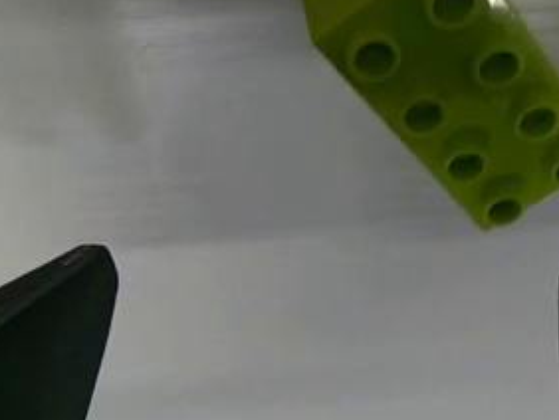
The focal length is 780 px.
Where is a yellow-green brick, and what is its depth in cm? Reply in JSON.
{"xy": [413, 22], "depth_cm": 13.3}
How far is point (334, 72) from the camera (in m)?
0.162
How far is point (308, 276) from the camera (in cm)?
20.1
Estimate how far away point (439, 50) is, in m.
0.136
